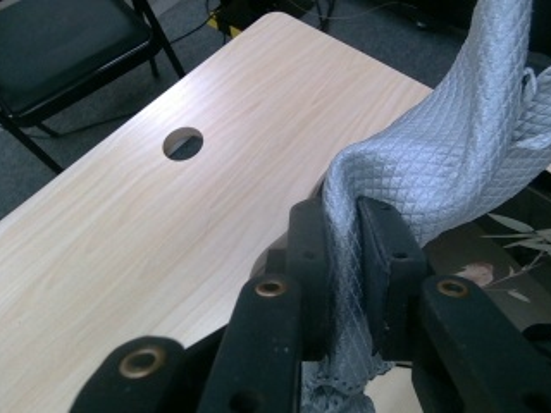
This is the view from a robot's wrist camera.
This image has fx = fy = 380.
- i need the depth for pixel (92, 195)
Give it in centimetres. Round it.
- 44 cm.
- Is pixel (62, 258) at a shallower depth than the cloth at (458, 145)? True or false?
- False.
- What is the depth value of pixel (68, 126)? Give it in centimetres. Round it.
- 140 cm.
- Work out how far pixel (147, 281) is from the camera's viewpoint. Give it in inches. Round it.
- 15 in.
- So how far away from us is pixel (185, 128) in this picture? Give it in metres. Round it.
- 0.47 m.
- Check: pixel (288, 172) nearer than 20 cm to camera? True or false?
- False.
